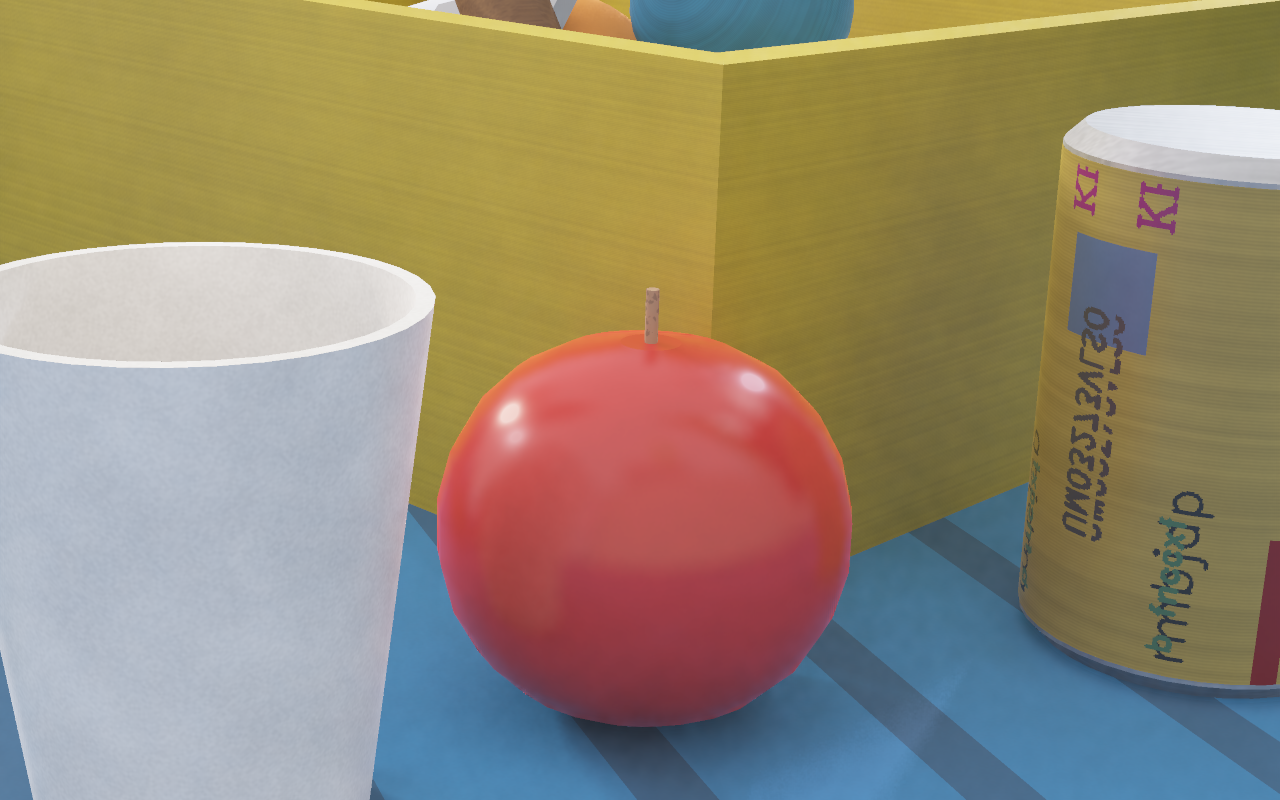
Range to pixel (1011, 469)?
1) 0.503 m
2) 1.018 m
3) 4.168 m
4) 2.059 m
1)
Range to pixel (536, 79)?
1) 0.110 m
2) 0.268 m
3) 0.419 m
4) 0.171 m
3)
Range to pixel (1133, 284)?
1) 0.372 m
2) 0.221 m
1)
Range to pixel (976, 725)?
1) 0.177 m
2) 0.375 m
2)
Range to pixel (667, 356)?
1) 0.232 m
2) 0.352 m
3) 0.810 m
4) 0.534 m
2)
